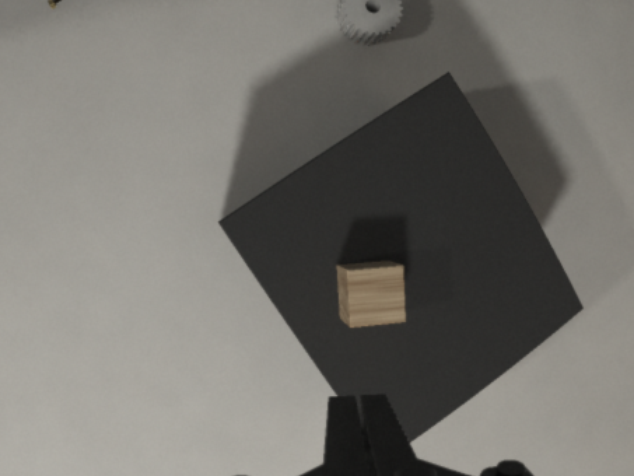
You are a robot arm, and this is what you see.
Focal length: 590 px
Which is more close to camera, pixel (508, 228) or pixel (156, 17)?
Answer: Pixel (508, 228)
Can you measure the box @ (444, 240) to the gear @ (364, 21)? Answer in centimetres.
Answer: Approx. 12.4 cm
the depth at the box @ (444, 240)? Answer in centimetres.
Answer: Approx. 23.1 cm
